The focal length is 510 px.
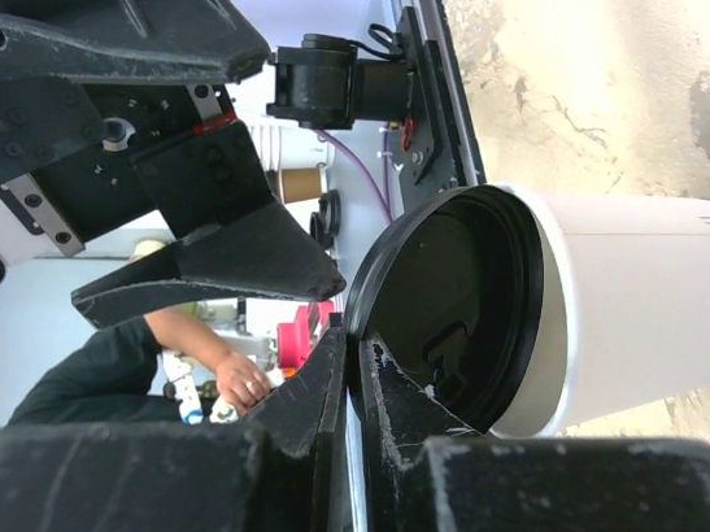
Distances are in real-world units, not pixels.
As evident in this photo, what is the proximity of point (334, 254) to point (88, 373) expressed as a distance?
1.797 ft

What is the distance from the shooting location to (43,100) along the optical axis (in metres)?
0.18

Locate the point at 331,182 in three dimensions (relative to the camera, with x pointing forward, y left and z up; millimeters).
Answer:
(1057, 48, 171)

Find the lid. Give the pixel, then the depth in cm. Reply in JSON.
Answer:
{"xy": [453, 305], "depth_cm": 16.3}

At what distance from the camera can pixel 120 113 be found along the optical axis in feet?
0.69

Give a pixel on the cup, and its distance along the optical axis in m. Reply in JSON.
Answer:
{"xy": [635, 297], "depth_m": 0.127}

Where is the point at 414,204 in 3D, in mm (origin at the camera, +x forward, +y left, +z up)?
(559, -65, 67)

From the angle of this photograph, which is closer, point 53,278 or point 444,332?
point 444,332

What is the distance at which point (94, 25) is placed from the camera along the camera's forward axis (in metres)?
0.15

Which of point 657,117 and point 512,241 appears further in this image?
point 657,117

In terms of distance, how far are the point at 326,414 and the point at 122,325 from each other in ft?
3.62

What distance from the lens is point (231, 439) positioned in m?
0.03

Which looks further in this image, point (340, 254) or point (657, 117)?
point (340, 254)

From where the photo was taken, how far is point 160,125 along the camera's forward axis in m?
0.22

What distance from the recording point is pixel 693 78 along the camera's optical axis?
223 millimetres

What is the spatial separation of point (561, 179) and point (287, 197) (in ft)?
2.63

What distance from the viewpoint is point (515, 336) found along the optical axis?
0.17 m

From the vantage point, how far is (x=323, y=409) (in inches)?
3.39

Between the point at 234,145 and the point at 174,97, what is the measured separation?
0.100ft
